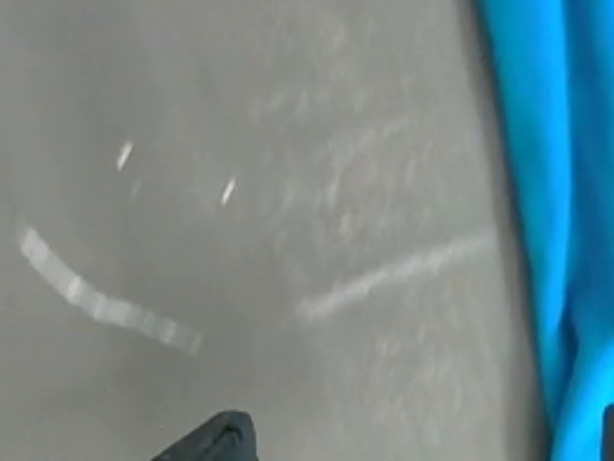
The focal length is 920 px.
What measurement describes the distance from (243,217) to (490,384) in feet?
0.237

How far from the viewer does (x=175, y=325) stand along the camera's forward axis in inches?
7.44

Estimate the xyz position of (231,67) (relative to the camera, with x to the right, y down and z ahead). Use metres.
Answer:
(-0.014, -0.032, 0.189)

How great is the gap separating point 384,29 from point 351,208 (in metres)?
0.038

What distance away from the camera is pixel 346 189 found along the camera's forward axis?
0.651ft

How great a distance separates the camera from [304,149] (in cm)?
19.5

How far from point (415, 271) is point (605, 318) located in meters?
0.046

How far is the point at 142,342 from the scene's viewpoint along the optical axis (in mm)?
187

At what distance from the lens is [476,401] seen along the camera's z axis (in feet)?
0.700

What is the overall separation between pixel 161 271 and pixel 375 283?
0.153ft

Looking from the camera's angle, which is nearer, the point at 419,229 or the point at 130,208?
the point at 130,208

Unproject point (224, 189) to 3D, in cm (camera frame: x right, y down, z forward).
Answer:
(-1.6, -0.8, 19.0)

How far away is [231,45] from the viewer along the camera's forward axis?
188 millimetres

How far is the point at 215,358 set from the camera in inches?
7.57

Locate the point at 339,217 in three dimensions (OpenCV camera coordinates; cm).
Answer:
(0.7, -0.3, 19.9)

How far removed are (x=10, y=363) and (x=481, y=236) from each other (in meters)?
0.103

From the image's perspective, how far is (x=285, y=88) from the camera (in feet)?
0.632

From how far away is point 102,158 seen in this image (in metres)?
0.182

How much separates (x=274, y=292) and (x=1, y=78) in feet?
0.215
